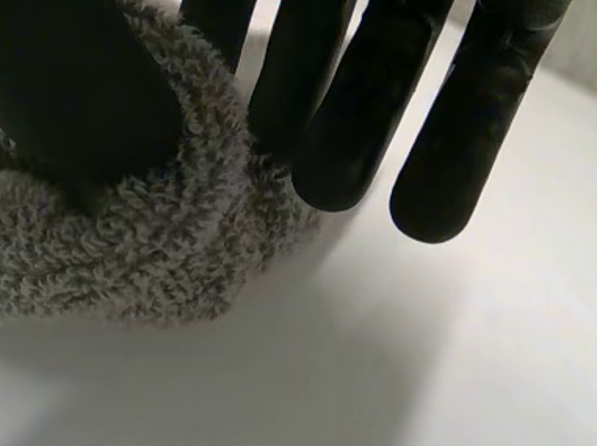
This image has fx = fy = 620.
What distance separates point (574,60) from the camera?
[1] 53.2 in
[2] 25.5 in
2
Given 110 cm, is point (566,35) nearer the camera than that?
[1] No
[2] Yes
2
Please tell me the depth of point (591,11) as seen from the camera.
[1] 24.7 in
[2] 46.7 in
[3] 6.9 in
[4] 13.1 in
1
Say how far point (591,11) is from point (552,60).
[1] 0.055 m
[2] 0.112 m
1
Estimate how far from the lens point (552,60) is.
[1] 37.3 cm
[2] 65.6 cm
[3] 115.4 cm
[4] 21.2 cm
2
